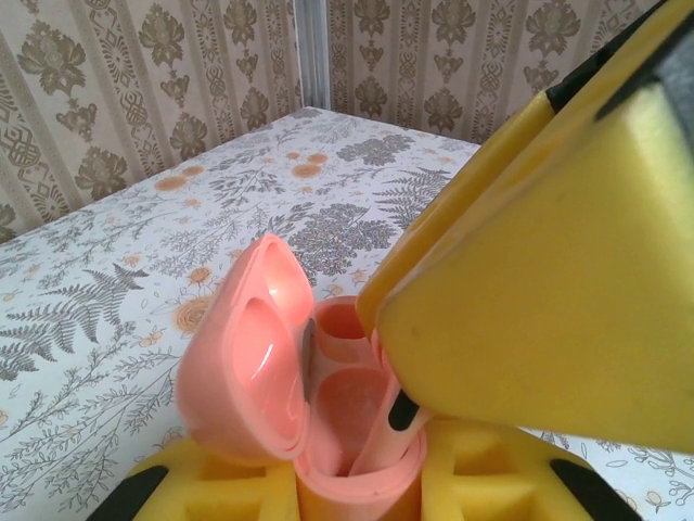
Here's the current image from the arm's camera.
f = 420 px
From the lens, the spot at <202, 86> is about 24 inches away.
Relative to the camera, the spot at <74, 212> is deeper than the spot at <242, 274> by 17 inches.
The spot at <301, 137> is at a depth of 27 inches.
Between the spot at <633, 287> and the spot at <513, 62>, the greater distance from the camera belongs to the spot at <513, 62>.
